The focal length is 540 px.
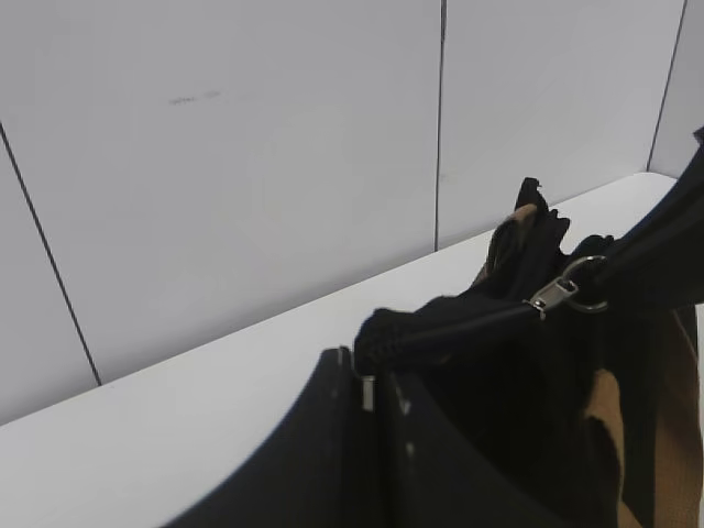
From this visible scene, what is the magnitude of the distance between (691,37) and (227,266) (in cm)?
64.1

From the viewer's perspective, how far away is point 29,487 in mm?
384

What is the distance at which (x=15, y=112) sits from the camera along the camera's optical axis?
371 mm

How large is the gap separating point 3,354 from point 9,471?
0.295 ft

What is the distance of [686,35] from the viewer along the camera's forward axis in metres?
0.692

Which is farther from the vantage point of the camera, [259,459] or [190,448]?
[190,448]

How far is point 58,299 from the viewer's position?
43.8cm

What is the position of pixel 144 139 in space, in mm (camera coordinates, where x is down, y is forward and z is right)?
(-82, 420, -160)

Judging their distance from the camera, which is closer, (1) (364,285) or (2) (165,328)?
(2) (165,328)

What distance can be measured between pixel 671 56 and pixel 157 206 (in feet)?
2.196

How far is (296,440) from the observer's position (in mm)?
81

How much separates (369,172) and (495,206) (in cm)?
20.0

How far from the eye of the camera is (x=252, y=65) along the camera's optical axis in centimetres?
43.8

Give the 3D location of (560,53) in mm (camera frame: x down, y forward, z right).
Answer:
(-214, 607, 232)

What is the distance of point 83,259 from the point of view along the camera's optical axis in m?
0.435

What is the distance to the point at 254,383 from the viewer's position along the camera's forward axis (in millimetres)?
460

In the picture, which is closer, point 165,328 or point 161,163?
point 161,163
